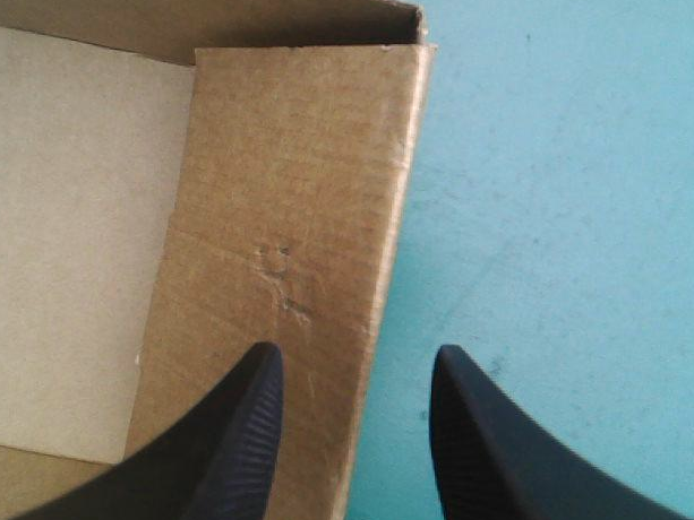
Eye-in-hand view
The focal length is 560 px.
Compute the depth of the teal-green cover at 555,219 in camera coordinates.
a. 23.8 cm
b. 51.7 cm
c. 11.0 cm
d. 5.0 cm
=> a
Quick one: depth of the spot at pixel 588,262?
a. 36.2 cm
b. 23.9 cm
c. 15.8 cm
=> b
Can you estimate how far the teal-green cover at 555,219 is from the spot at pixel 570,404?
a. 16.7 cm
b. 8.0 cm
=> b
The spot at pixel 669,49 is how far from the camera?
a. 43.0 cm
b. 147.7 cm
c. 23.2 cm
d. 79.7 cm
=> c
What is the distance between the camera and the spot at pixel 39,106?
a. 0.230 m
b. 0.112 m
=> a
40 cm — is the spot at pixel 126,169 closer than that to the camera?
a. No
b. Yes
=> b
